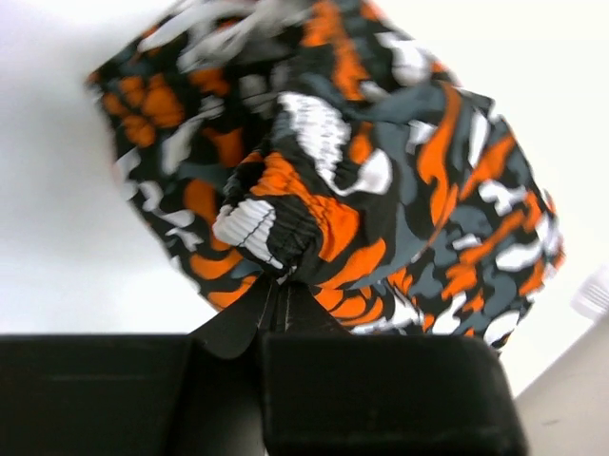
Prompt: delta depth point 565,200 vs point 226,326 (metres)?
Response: About 0.358 metres.

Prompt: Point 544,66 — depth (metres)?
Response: About 0.314 metres.

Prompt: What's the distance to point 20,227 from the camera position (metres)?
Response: About 0.229 metres.

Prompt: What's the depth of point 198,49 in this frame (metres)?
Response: About 0.194 metres.

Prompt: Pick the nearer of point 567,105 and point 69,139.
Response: Point 69,139.

